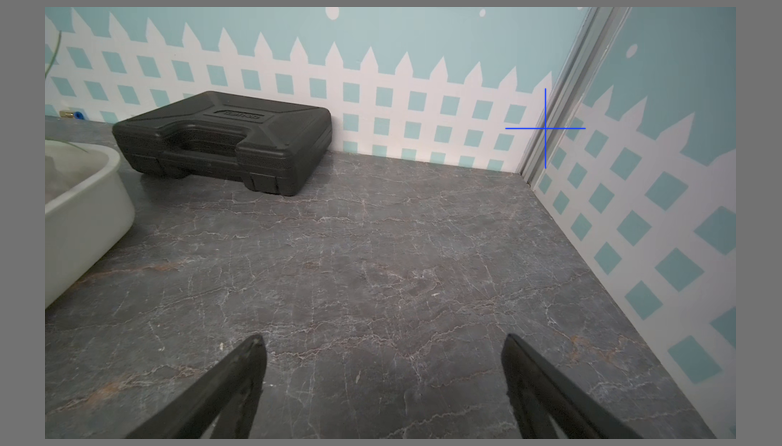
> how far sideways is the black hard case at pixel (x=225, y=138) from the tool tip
Left 0.218 m
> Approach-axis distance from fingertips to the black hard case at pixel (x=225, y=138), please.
0.271 m
